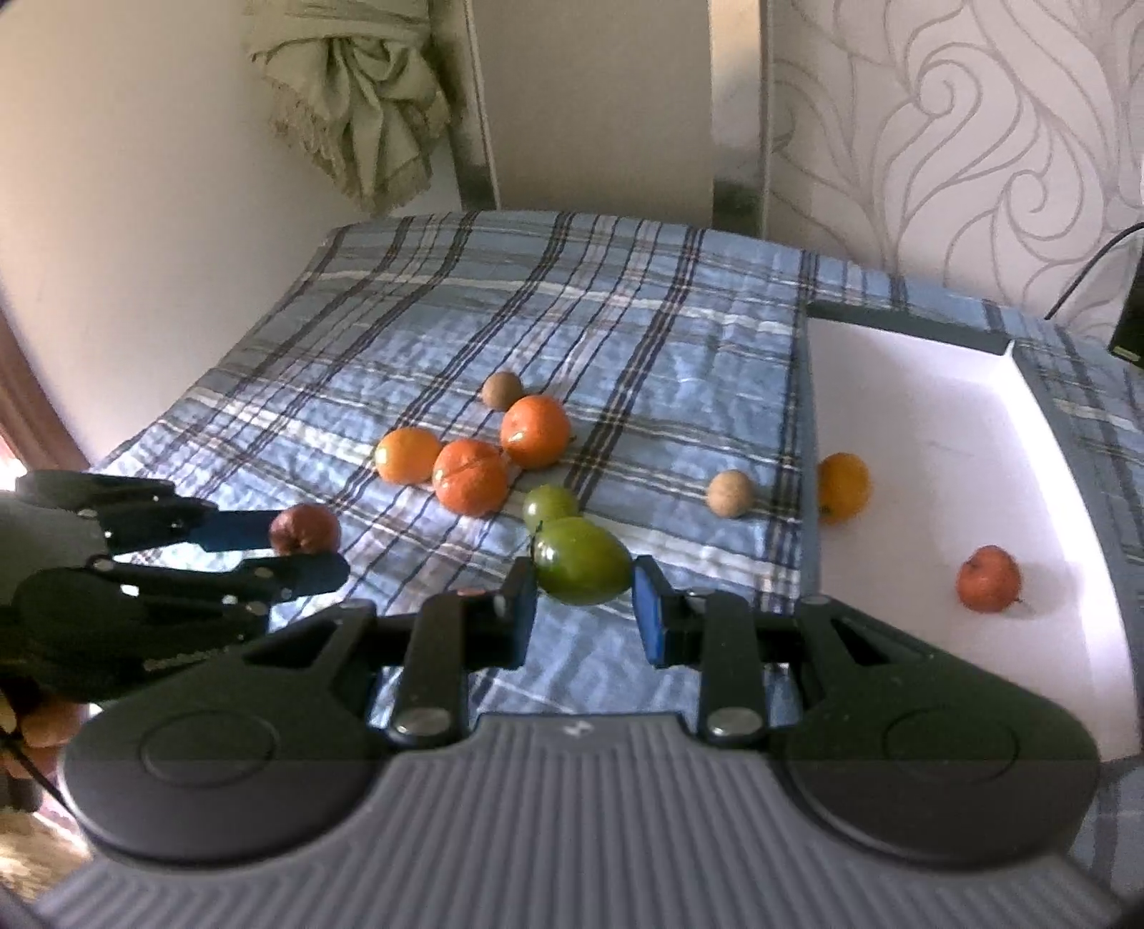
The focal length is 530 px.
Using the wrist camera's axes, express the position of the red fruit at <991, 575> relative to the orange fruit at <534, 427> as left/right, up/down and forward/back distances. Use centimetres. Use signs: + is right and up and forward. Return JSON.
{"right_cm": 20.2, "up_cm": -6.5, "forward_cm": -9.8}
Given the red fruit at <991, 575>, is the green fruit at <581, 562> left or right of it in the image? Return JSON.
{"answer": "left"}
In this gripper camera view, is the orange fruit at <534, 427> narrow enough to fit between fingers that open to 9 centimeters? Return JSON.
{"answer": true}
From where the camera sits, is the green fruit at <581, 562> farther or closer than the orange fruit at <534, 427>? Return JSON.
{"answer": "closer"}
